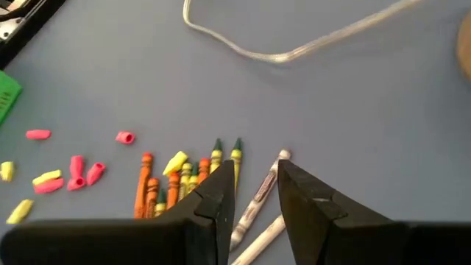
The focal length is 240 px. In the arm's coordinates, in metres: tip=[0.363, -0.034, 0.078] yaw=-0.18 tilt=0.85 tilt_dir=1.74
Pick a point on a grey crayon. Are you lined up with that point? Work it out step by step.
Grey crayon: at (258, 199)
Going straight down, the gripper lands at: (290, 199)
Error right in the image ≈ -0.023 m
Error up in the image ≈ 0.000 m
Image right, in the arm's axes = (cos(yaw), sin(yaw)) = (cos(-0.18), sin(-0.18)) = (0.984, -0.179)
Image up, in the arm's axes = (-sin(yaw), cos(yaw)) = (0.179, 0.984)
Move = error right · image right + error up · image up = -0.023 · (0.984, -0.179) + 0.000 · (0.179, 0.984) = (-0.023, 0.004) m
Goal = tip + move = (0.363, -0.034) + (-0.023, 0.004) = (0.340, -0.030) m
Distance to move = √((-0.023)² + 0.004²) = 0.023 m
Lined up (within 0.02 m)? 0.023 ≥ 0.02, so no
